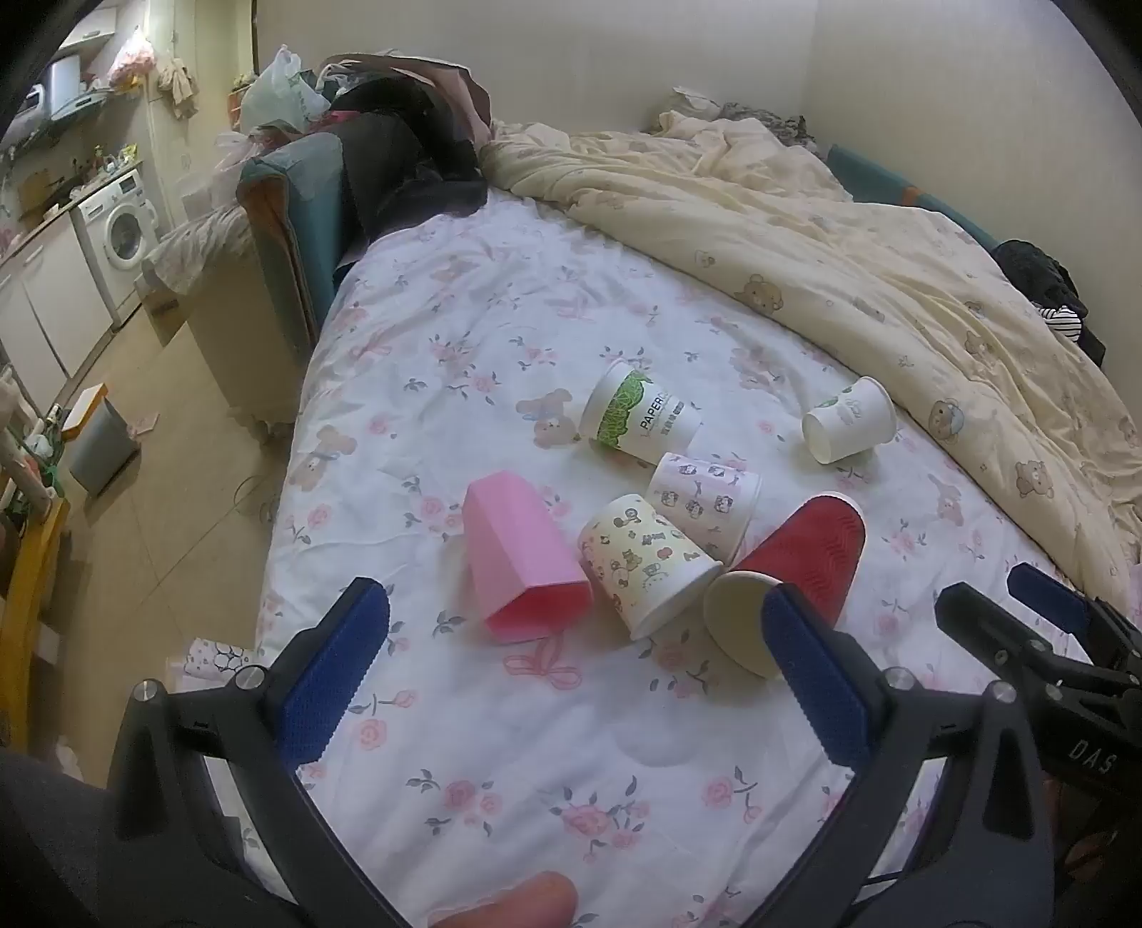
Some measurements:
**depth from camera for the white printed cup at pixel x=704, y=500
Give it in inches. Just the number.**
10.8

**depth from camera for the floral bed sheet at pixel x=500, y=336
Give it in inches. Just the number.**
17.5

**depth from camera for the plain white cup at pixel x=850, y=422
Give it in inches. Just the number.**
13.6

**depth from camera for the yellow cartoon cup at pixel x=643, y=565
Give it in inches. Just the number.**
9.3

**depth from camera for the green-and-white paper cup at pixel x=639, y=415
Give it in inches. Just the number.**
12.8

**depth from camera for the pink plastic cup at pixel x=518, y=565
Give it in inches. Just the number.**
8.9

